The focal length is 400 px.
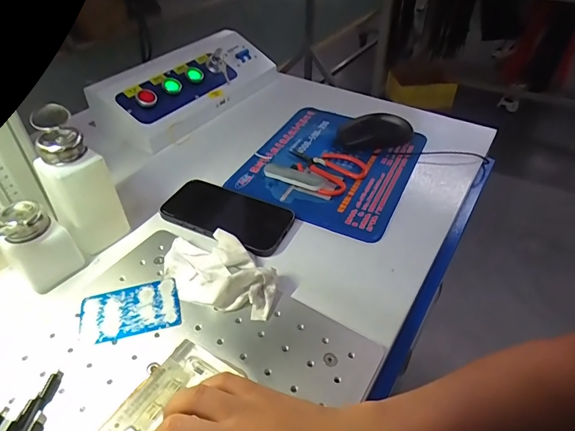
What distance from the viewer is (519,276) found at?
4.820ft

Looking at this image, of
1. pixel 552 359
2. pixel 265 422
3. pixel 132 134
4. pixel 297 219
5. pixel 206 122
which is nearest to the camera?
pixel 265 422

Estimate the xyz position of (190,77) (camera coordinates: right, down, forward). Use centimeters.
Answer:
(-15.3, -21.8, 62.3)

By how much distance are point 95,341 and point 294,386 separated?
17.3 cm

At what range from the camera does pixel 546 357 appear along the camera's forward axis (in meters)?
0.30

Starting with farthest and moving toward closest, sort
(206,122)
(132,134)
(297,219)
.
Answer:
1. (206,122)
2. (132,134)
3. (297,219)

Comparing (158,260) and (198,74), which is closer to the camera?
(158,260)

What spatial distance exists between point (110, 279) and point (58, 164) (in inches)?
4.67

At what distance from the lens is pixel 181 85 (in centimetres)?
60.2

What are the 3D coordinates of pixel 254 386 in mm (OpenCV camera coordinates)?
(-22, 115, 266)

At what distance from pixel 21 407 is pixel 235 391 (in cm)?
16.3

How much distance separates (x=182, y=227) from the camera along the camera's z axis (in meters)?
0.45

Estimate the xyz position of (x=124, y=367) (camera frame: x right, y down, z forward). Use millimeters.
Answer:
(-132, 123, 321)

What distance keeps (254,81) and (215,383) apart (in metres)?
0.57

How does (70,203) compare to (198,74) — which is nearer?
(70,203)

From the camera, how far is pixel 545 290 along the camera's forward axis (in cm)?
144.9

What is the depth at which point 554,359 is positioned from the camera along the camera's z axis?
11.87 inches

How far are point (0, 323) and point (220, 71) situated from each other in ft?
1.55

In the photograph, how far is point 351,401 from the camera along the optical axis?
12.00 inches

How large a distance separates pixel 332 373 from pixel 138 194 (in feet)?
1.01

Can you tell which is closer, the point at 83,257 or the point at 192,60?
the point at 83,257

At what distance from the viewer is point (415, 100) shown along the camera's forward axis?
1981 mm

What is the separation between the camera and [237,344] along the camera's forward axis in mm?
338
